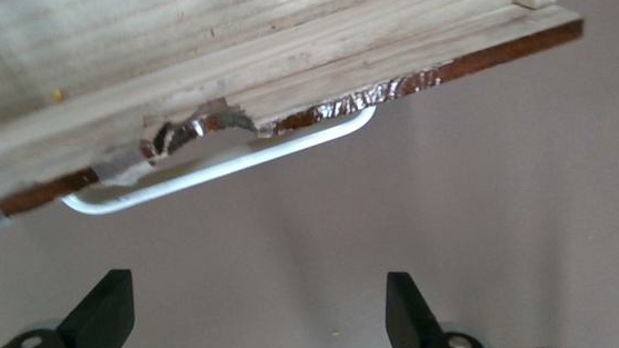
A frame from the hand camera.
left or right of the jaws: the handle
Answer in a sentence.
For alignment with the handle, the direction of travel is left.
How much further along its pointing direction must the tool tip go to reach the level of the handle? Answer in a sentence.
The approach-axis offset between the TCP and the handle is 0.077 meters.
Vertically, in the gripper's view, how far is the handle from the jaws' center line? Answer in a sentence.
Viewed through the wrist-mounted camera, the handle is displaced vertically from the gripper's boresight by 0.018 meters up.
